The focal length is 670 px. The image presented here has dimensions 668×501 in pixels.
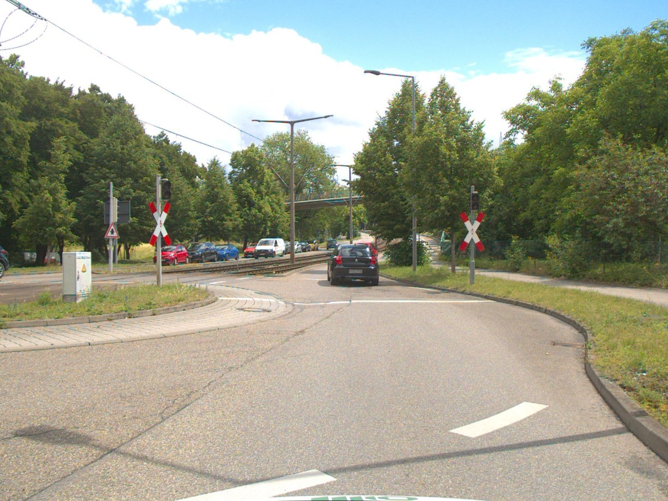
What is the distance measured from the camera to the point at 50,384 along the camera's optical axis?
7236mm

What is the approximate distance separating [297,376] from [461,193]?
61.3 ft

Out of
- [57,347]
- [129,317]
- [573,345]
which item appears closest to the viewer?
[57,347]

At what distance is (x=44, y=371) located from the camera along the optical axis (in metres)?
7.88

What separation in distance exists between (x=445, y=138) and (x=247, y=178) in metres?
54.0

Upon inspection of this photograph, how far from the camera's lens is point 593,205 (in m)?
23.3

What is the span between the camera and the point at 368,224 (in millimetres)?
35754

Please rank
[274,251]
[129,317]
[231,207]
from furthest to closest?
[231,207] > [274,251] > [129,317]

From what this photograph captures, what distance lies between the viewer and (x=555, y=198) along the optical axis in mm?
33608

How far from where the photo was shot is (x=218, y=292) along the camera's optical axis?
63.3 ft

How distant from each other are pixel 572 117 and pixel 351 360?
24773mm

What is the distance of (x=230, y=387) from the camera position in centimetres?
718

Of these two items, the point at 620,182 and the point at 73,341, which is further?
the point at 620,182

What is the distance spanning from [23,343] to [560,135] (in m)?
27.1

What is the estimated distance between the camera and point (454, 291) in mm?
22282

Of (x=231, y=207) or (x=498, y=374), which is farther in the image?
(x=231, y=207)

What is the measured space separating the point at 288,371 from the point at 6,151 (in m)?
43.8

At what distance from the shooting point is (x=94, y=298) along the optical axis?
14.6 m

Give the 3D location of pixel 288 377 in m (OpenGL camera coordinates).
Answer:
(-0.53, -1.40, -7.82)

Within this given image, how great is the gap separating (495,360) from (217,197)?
6127 cm

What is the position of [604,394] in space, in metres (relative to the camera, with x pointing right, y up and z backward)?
(2.90, -1.47, -7.25)

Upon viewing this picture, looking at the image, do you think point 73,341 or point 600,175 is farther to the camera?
point 600,175

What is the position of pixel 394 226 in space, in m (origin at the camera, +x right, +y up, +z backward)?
(3.14, 1.16, -35.20)
